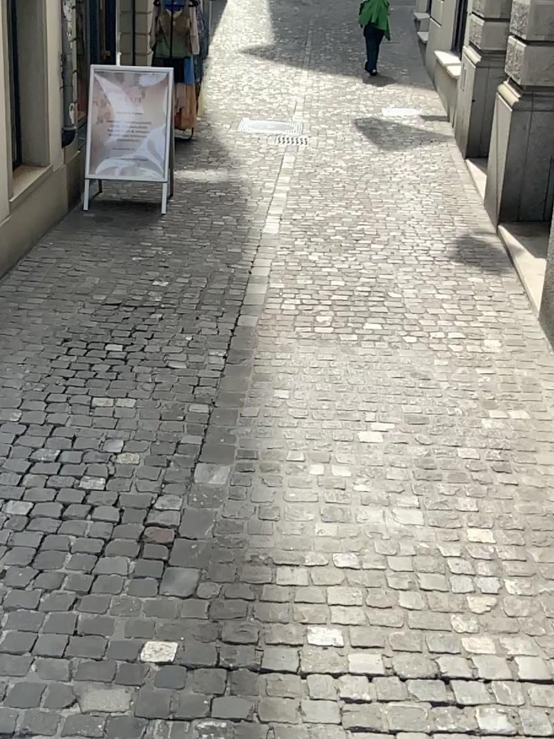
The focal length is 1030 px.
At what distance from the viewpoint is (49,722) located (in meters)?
2.46

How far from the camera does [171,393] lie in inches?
176

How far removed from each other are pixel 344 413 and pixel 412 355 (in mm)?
748

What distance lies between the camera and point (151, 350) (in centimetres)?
492

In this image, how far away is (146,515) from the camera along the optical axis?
3.47 metres

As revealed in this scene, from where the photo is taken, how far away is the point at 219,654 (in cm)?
277

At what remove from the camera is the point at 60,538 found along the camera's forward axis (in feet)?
10.8

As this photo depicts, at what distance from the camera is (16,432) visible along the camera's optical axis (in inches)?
157

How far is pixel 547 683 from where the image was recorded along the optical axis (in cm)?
273

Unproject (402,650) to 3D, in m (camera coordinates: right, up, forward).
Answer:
(0.33, -0.74, 2.83)

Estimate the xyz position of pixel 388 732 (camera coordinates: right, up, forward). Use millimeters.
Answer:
(259, -846, 2505)

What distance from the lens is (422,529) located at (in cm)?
344

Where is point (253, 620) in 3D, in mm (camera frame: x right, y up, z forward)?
(-68, -696, 2925)
